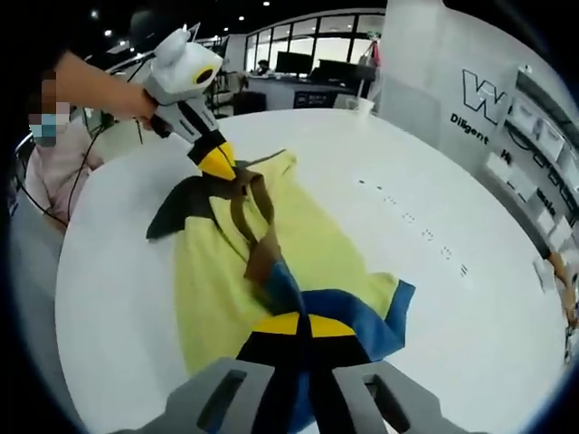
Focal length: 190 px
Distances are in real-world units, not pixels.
Input: how far is it the spot at pixel [315, 213] to the spot at pixel [232, 99]
No need to be exact. Reply in plain English.
Output: About 108 inches apart.
Input: Range to the spot at pixel [439, 117]? No need to be exact. Reply in plain English.
Output: The spot at pixel [439, 117] sits about 31 inches away.
Input: What's the depth to the spot at pixel [372, 91]? No need to be exact. Reply in plain English.
Output: That's 71 inches.
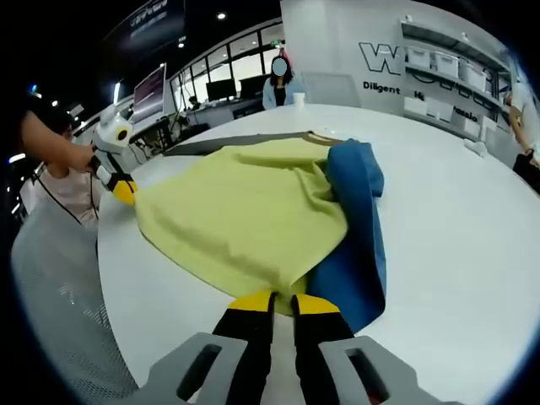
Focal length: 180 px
Input: how far is it the spot at pixel [262, 234] to the spot at pixel [337, 138]
No need to be exact. Reply in plain English.
Output: About 13 inches apart.
Input: Range to the spot at pixel [337, 138]? No need to be exact. Reply in plain English.
Output: The spot at pixel [337, 138] sits about 15 inches away.
Input: What's the depth to the spot at pixel [198, 320]? No need to be exact. Reply in plain English.
Output: That's 4 inches.
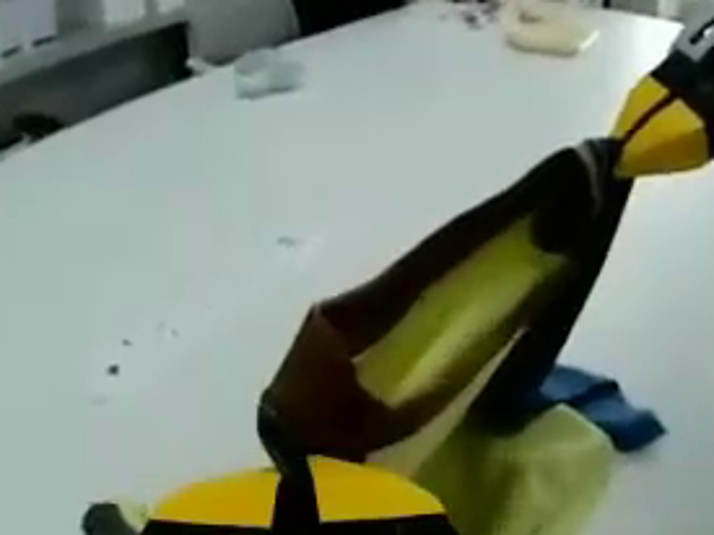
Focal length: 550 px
Input: how far is it the spot at pixel [515, 164] to the spot at pixel [196, 499]
No need to be exact. Reply in plain English.
Output: About 27 inches apart.
Input: Range to the spot at pixel [27, 453]? No need to be exact. Reply in plain English.
Output: The spot at pixel [27, 453] sits about 14 inches away.
Input: What's the depth to the spot at pixel [569, 112]? No need to be exact. Reply in plain English.
Output: That's 33 inches.
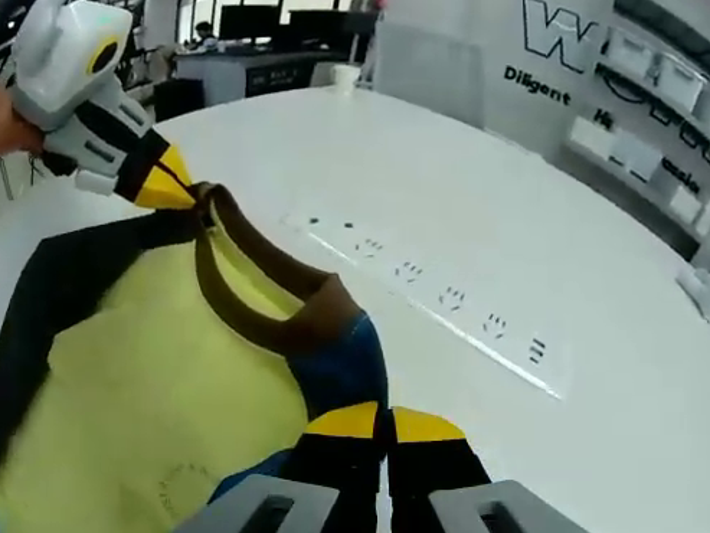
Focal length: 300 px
Input: how far is it the spot at pixel [179, 146] to the spot at pixel [458, 105]
No need to be exact. Reply in plain English.
Output: About 37 inches apart.
Input: Range to the spot at pixel [179, 146]? No need to be exact. Reply in plain English.
Output: The spot at pixel [179, 146] sits about 15 inches away.
Input: What's the depth to the spot at pixel [251, 127]? No need to be exact. Reply in plain English.
Output: That's 18 inches.
